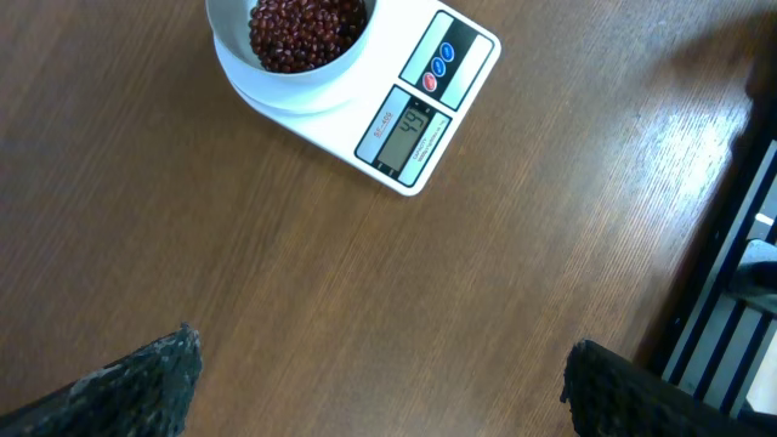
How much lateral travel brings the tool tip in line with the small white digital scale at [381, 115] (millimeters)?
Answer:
6 mm left
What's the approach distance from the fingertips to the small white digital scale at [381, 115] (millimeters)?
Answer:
254 mm
